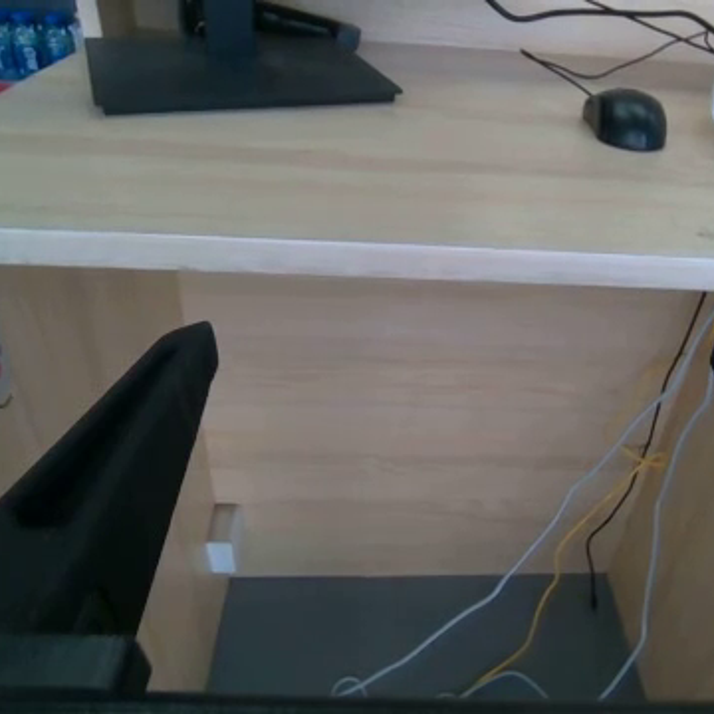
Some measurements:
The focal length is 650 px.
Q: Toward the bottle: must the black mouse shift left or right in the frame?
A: left
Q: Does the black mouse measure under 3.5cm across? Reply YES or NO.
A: NO
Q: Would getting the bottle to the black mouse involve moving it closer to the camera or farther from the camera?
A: closer
